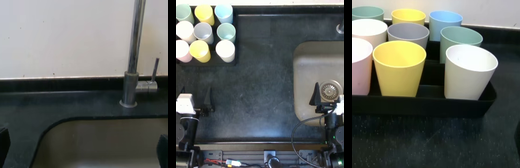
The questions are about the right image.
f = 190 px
How wide is the white cup seen at (470,71) where the fingers would close on it? Measure in mm. Just the number. Answer: 65
How much is the width of the yellow cup seen at (400,68)? Measure in mm. Just the number. Answer: 64
What distance is the black tray seen at (409,104) from the camera at? Measure in mm. Just the number. Answer: 266
